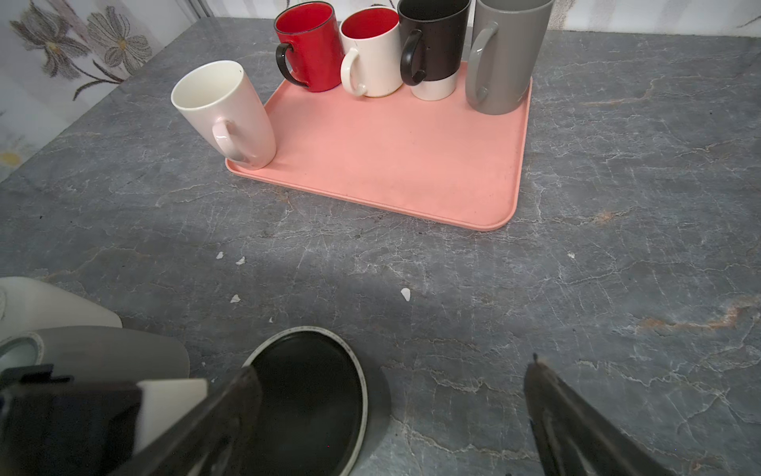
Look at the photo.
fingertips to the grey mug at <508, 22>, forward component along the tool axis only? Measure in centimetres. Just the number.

26.7

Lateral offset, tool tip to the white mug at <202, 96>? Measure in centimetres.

left by 22.1

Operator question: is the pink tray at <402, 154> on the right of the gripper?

Yes

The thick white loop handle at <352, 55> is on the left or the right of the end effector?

left

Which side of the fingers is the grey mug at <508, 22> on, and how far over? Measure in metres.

right by 0.122

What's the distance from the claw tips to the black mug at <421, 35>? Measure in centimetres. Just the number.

34.0

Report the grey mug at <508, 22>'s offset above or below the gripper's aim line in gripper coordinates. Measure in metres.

up by 0.140

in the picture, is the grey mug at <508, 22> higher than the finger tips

Yes

